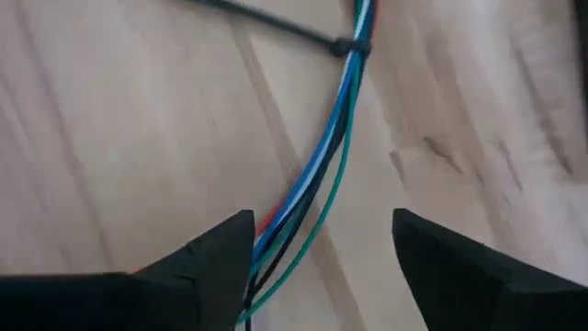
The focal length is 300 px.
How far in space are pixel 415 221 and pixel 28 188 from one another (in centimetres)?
13.2

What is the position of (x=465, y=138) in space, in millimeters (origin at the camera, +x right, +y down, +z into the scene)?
(93, -16, 162)

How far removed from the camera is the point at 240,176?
0.411ft

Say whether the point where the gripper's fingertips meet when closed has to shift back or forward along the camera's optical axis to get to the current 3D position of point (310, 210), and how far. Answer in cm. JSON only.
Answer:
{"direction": "forward", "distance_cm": 2.4}

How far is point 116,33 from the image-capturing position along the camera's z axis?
0.114 m

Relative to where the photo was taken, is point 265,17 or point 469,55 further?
point 469,55

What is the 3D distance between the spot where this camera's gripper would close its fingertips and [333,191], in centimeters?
2.9

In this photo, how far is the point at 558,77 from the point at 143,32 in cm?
23.7

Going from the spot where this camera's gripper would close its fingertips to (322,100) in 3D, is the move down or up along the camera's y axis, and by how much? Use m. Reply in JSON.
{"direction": "up", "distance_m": 0.049}

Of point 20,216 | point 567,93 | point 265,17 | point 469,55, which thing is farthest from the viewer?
point 567,93

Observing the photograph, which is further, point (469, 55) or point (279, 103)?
point (469, 55)

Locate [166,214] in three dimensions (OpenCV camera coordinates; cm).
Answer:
(-5.1, 1.9, 11.6)

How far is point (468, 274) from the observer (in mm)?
66

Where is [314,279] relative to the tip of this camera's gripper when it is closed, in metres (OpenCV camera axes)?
(-0.002, 0.031, 0.023)

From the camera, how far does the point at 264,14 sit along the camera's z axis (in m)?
0.131

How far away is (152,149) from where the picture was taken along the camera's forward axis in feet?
0.379

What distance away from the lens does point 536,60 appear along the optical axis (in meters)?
0.182

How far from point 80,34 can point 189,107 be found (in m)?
0.046

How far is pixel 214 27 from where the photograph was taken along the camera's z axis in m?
0.125

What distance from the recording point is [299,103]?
5.31 inches

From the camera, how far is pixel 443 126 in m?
0.158

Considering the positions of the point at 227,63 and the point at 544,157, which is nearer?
the point at 227,63

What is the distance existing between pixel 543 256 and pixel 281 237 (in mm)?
160

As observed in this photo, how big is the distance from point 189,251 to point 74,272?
68 mm

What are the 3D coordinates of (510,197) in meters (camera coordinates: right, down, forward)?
(0.123, 0.017, 0.169)

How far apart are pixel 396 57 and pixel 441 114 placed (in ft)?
0.128

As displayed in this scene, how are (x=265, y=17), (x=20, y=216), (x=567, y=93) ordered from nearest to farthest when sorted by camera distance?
(x=20, y=216)
(x=265, y=17)
(x=567, y=93)
